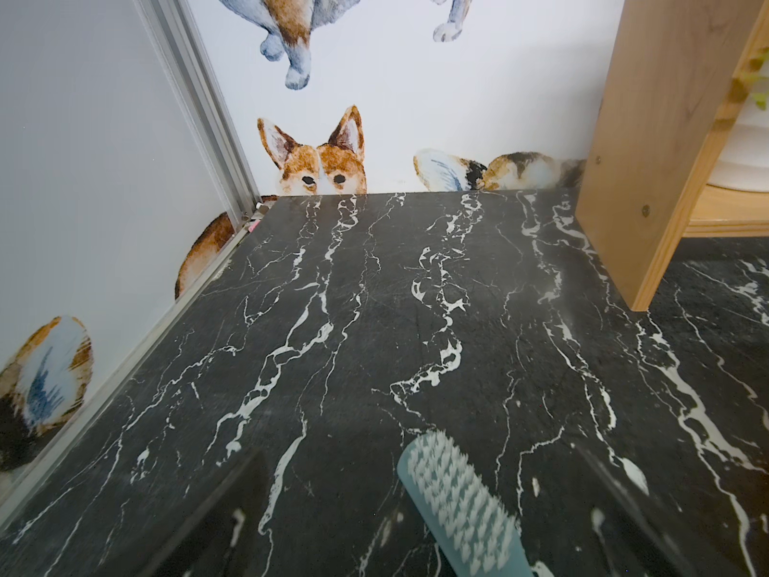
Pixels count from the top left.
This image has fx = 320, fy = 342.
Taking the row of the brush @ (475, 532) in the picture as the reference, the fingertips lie above it.
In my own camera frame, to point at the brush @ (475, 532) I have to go down.
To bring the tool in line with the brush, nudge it right.
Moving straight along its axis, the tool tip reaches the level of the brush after 2.4 cm.
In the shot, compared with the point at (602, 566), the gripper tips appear higher.
